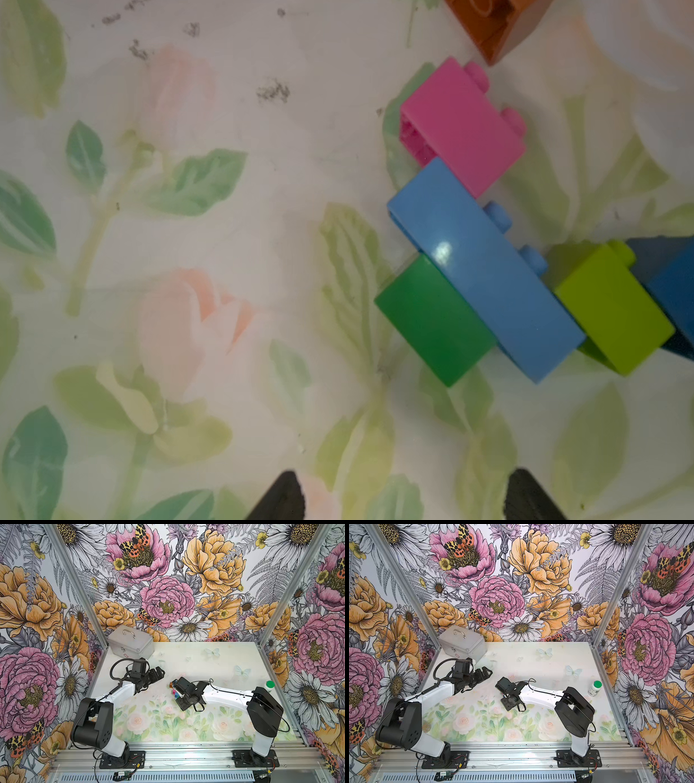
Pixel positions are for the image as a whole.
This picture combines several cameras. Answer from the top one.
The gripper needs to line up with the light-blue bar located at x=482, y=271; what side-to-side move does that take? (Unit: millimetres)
For the light-blue bar located at x=482, y=271: 22 mm right.
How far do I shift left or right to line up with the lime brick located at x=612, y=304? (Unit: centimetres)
Just about 6.1 cm right.
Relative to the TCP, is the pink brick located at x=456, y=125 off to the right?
yes
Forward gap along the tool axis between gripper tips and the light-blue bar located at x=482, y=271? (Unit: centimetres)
3.8 cm ahead.
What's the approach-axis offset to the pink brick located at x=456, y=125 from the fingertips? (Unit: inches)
The pink brick located at x=456, y=125: 2.1 in.
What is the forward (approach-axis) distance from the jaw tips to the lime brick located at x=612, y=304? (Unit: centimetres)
About 3.5 cm.
